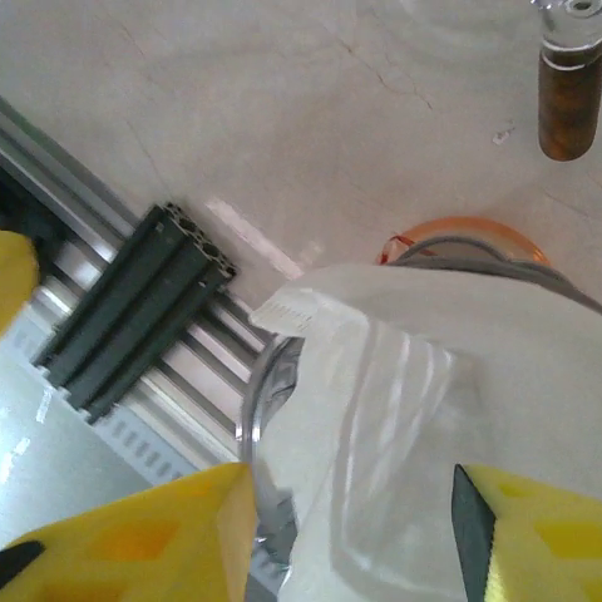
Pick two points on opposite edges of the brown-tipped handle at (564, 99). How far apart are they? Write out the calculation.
Physical size ≈ 2.0 cm
Edges: (540, 99), (600, 100)
Apparent size = √((600 - 540)² + (100 - 99)²) = 60 px
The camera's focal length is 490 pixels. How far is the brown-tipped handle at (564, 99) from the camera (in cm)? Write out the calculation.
Distance from the camera = focal length · physical size / apparent size = 490 · 2.0 / 60 = 16.3 cm
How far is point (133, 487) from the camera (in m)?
0.365
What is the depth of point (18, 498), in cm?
39.9
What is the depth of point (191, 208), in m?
0.296
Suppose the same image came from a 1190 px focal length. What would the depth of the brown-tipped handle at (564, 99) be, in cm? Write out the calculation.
Distance from the camera = focal length · physical size / apparent size = 1190 · 2.0 / 60 = 39.7 cm
